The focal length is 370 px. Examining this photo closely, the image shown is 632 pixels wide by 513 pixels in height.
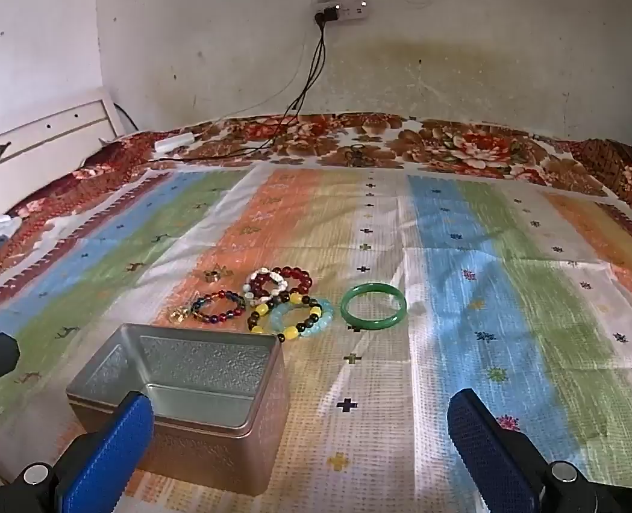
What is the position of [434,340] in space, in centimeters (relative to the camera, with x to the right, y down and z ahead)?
(12.0, 8.3, 35.5)

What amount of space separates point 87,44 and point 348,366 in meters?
1.60

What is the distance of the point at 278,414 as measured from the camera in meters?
0.24

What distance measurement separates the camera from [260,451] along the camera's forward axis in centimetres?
20.1

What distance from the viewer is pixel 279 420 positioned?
0.819 feet

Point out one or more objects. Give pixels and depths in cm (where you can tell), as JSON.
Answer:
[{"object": "small gold charm", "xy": [177, 316], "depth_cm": 40.2}, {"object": "red bead bracelet", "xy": [290, 277]}, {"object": "dark multicolour bracelet", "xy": [219, 307]}, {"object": "yellow-and-pale-blue bracelet", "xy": [293, 318]}, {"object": "green bangle", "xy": [373, 307]}, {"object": "bed", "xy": [459, 143], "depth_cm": 100.5}]

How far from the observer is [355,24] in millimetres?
1032

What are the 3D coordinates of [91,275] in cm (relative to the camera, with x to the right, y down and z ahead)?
(-34.3, 2.1, 49.3)

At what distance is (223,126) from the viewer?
1241 mm

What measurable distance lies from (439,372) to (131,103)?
1.52 metres

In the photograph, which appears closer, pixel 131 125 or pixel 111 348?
pixel 111 348

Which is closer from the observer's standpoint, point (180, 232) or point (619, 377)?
point (619, 377)

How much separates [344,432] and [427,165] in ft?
2.74

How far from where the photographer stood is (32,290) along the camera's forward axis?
0.46m

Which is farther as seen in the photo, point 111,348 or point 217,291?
point 217,291

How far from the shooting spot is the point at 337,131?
44.51 inches

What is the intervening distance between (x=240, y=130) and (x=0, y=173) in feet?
2.70

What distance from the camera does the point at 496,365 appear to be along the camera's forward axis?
31.9 centimetres
